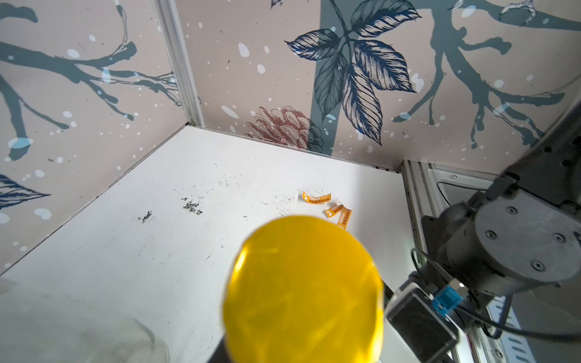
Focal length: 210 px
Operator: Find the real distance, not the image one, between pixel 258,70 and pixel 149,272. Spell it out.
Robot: five hundred seventeen millimetres
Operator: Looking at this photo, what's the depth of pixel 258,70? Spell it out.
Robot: five hundred seventy-three millimetres
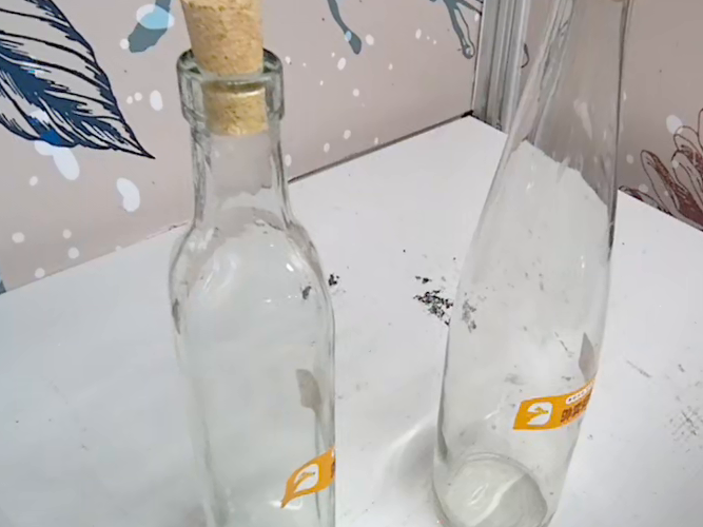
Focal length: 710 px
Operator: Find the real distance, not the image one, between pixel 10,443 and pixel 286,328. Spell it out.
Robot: two hundred eighty-three millimetres
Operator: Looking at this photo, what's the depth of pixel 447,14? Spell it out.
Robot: eight hundred thirteen millimetres
